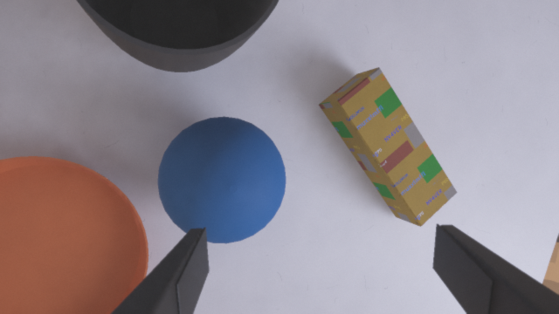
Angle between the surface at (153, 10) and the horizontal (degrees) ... 0
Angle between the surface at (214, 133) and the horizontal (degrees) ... 51
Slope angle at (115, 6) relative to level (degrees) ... 78
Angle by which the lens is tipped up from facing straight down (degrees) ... 17
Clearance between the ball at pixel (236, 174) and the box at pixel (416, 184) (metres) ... 0.047
